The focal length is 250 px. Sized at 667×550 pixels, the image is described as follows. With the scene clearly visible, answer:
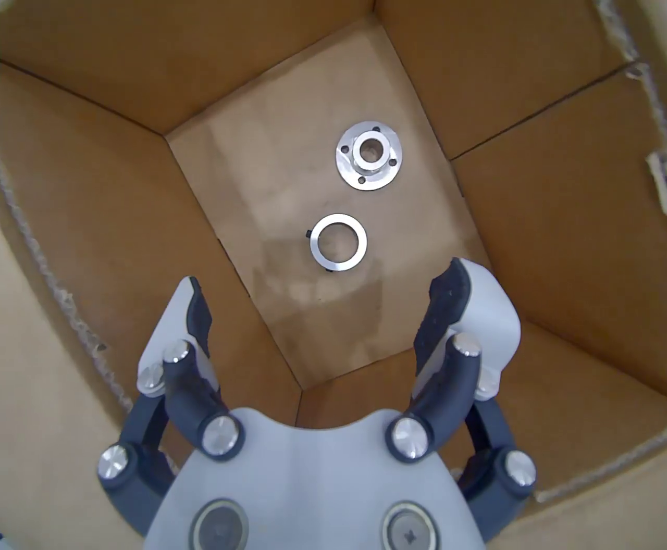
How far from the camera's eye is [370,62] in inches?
7.85

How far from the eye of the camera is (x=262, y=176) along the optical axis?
0.223 meters

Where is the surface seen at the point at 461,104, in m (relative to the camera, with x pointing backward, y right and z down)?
(-0.157, 0.093, -0.109)

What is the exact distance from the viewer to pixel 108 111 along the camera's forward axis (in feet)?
0.546

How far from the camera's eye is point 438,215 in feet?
0.712

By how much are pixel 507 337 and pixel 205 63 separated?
0.801 ft

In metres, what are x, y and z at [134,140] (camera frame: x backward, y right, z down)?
(-0.184, -0.144, -0.098)

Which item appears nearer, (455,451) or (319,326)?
(455,451)

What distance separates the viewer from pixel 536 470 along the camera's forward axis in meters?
0.105

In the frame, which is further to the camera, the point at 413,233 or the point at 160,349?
the point at 413,233

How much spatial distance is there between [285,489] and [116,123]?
24.0 cm

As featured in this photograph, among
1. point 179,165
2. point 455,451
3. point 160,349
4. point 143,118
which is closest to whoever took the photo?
point 160,349

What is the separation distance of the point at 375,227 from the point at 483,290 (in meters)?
0.146

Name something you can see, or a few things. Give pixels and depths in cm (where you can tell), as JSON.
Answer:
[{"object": "flanged hub", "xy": [369, 155], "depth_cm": 21.4}, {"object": "flat ring", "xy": [338, 242]}]

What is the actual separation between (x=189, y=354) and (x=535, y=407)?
0.183 m

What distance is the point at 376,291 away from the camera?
23.4 cm

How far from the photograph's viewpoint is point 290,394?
234 millimetres

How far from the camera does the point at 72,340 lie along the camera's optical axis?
0.308ft
